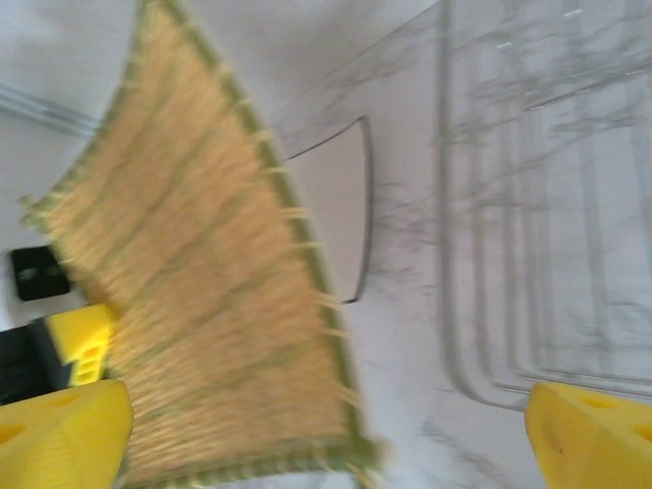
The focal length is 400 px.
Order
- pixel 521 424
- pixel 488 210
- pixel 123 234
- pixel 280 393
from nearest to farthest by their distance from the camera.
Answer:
pixel 280 393
pixel 123 234
pixel 521 424
pixel 488 210

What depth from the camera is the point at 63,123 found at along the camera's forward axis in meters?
0.72

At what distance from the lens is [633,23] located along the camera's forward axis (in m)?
0.29

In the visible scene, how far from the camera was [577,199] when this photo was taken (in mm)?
293

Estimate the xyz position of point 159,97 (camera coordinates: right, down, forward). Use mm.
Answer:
(-80, -72, 191)

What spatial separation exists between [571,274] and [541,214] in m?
0.05

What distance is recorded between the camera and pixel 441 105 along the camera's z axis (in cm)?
40.6

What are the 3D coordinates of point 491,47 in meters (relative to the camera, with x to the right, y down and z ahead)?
(0.156, -0.189, 0.374)

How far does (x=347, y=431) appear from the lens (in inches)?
5.20

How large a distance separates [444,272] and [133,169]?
268 millimetres

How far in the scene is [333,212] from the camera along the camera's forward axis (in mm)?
505

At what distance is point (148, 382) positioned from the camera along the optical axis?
0.24 metres

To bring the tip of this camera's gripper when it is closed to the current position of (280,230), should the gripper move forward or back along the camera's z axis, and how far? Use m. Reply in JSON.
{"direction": "forward", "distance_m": 0.062}

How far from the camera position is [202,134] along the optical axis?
177mm

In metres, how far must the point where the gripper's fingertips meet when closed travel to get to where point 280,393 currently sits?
0.08

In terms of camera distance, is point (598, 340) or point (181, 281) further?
point (598, 340)

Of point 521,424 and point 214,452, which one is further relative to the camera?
point 521,424

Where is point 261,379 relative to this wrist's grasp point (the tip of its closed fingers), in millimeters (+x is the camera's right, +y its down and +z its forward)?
(-28, 21, 80)

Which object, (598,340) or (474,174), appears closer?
(598,340)

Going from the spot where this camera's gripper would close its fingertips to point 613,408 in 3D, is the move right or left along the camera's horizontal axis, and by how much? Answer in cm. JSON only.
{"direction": "right", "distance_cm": 5.5}

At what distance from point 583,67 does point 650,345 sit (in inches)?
8.24

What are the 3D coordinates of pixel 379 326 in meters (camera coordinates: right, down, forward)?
(0.055, 0.081, 0.412)

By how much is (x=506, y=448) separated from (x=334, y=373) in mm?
231

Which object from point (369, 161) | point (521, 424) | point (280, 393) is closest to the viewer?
point (280, 393)

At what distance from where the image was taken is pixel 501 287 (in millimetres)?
323

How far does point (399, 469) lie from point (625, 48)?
383 millimetres

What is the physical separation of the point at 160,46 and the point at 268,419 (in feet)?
0.57
